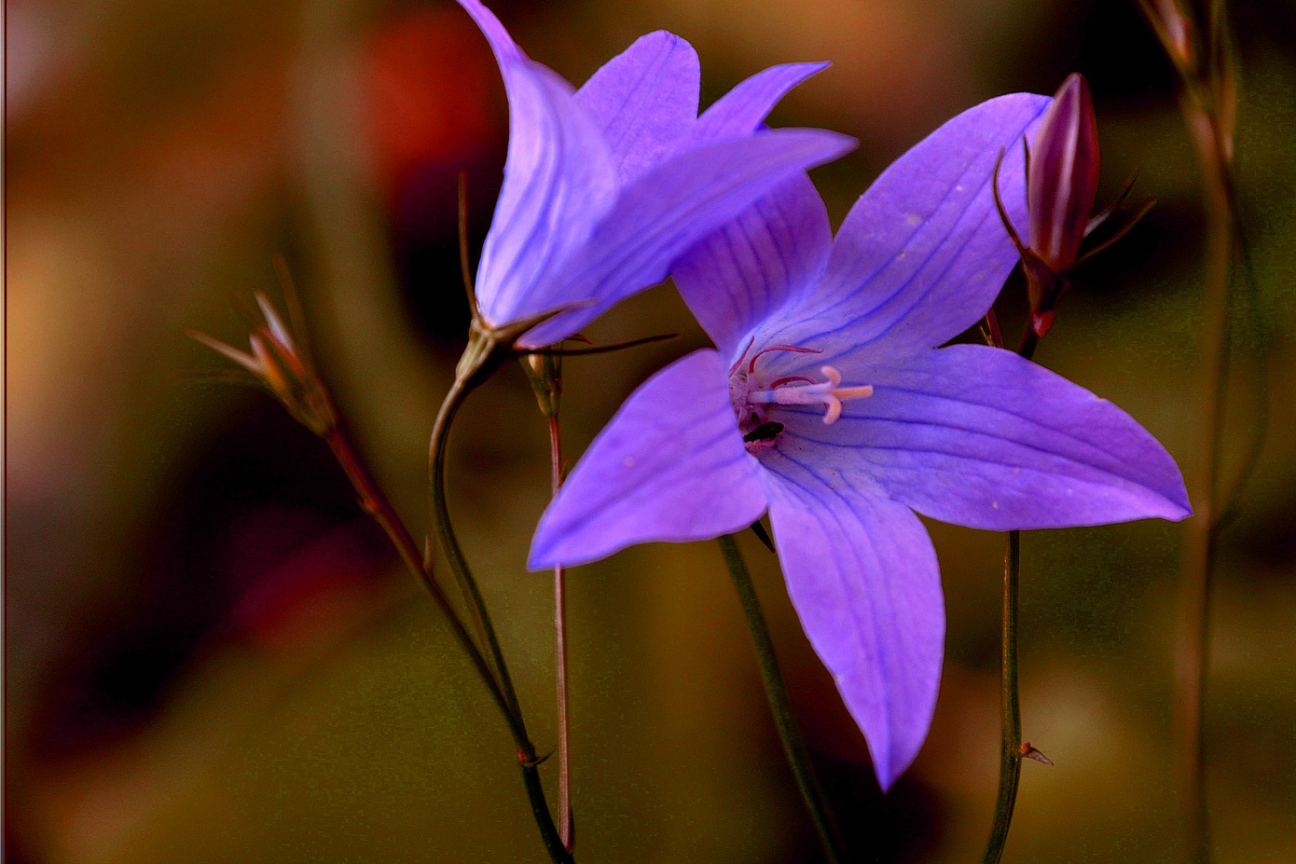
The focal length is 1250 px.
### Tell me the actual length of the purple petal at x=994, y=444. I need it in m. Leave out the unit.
0.021

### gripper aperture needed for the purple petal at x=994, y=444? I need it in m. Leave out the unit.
0.009

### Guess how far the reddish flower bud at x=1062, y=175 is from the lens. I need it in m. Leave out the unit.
0.061

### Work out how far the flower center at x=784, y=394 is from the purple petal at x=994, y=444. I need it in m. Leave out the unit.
0.015

